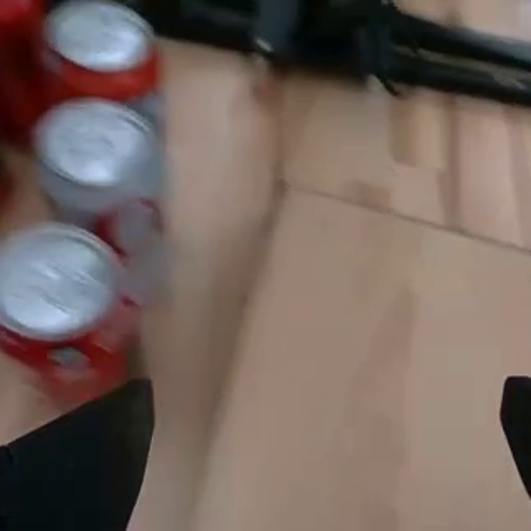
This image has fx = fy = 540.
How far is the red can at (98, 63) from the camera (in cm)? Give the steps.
Actual size: about 6.1 cm
Edges: (47, 63), (159, 63)
Apparent size = 159 - 47 = 112 px
Distance from the camera = focal length * actual size / apparent size = 540 * 6.1 / 112 = 29.4 cm
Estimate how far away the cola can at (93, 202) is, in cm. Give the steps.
Actual size: about 5.3 cm
Edges: (52, 204), (163, 200)
Apparent size = sqrt((163 - 52)^2 + (204 - 200)^2) = 111 px
Distance from the camera = focal length * actual size / apparent size = 540 * 5.3 / 111 = 25.8 cm
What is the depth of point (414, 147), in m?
0.474
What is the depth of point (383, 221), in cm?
37.1
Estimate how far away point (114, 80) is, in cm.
29.5
